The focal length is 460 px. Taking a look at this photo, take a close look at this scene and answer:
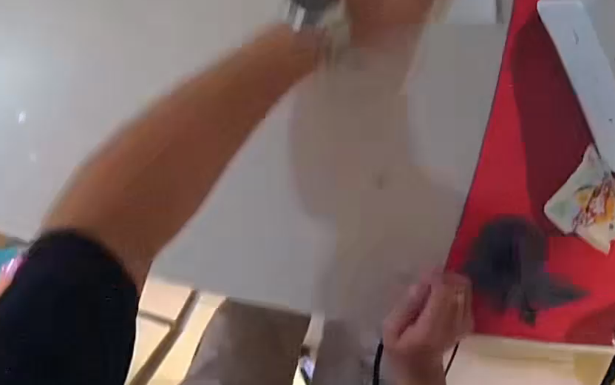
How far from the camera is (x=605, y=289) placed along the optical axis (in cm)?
39.9

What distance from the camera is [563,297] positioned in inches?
15.96

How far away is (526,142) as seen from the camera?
375 millimetres

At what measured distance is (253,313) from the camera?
0.705 meters

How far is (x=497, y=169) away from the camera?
390 mm

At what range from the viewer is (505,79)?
0.370m

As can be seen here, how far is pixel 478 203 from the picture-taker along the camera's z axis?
0.401 meters

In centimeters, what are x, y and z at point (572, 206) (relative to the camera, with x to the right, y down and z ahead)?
(25.3, 1.5, 38.3)

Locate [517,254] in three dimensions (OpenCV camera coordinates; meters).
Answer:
(0.201, 0.061, 0.402)

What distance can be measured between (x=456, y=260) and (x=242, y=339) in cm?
40.5

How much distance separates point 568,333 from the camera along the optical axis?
425 mm

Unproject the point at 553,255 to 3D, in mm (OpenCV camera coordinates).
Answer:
(239, 62, 395)

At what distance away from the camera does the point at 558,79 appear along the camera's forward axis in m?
0.357
